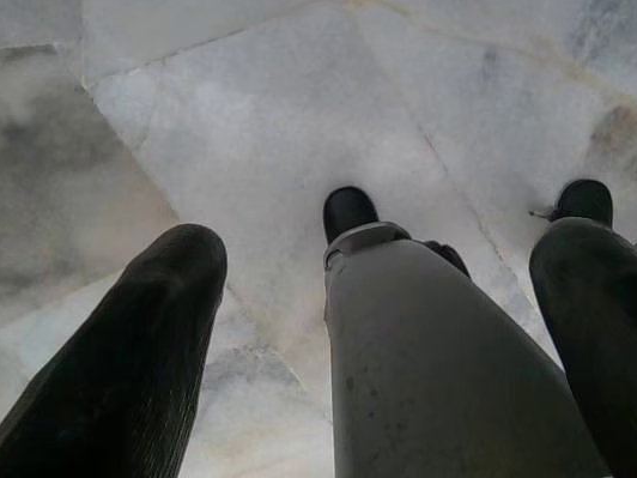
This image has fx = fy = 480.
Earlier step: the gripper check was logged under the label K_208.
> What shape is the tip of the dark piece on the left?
Rounded
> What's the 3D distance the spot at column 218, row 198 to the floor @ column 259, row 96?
About 0.132 meters
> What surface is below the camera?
A marble-like tile floor
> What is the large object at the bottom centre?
It is a smooth grey tapered part with a black tip, probably part of the gripper.
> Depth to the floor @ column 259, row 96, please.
About 0.576 meters
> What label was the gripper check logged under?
K_208
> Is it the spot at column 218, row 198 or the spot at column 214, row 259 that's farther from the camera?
The spot at column 218, row 198
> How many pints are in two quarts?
Four pints
